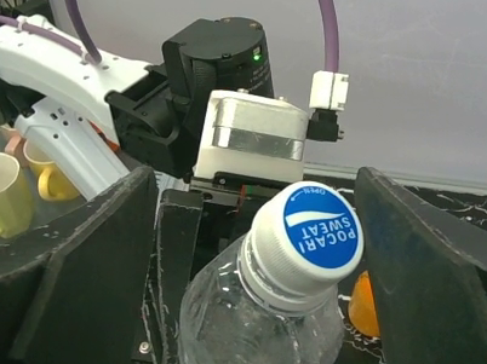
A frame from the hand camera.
> If the image is covered over from the top downward, is the cap at 302,248 hidden before the bottle at 261,323?
yes
> If a gradient fades the image to black at its bottom edge, which of the cap at 302,248 or the bottle at 261,323 would be dimmed more?
the bottle
